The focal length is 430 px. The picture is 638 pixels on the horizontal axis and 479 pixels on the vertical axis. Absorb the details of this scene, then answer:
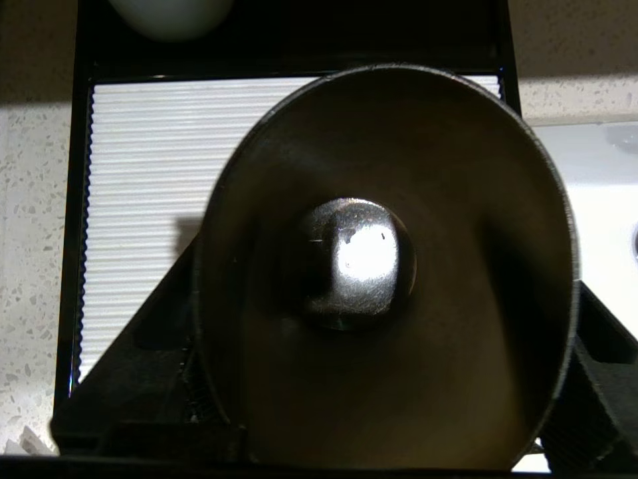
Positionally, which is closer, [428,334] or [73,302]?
[428,334]

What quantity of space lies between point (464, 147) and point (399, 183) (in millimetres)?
27

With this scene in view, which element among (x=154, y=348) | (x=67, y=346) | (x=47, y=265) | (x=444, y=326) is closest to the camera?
(x=154, y=348)

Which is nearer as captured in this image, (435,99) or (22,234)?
(435,99)

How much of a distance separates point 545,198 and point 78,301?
0.19m

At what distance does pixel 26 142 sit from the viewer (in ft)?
0.91

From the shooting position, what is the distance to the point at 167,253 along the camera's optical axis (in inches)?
7.73

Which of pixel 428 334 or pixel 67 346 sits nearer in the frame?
pixel 428 334

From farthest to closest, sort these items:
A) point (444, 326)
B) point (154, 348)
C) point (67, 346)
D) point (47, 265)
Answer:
1. point (47, 265)
2. point (67, 346)
3. point (444, 326)
4. point (154, 348)

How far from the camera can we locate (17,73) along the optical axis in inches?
11.18

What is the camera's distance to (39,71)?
0.28 m

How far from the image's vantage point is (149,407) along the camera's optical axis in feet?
0.18

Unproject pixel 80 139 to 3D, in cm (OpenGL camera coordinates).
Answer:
(-11.1, 4.7, -20.4)

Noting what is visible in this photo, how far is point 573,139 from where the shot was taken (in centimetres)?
30.5

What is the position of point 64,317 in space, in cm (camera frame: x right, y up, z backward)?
(-11.0, -3.4, -18.9)

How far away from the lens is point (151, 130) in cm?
20.7

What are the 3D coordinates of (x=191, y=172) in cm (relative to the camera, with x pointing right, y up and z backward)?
(-5.9, 3.1, -20.3)

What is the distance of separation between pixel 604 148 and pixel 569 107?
0.07 m

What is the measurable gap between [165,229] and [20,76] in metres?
0.18

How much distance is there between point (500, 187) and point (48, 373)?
27.1 cm

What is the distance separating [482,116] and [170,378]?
6.2 centimetres

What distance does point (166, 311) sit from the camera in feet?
0.23

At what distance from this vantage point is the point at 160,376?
61mm
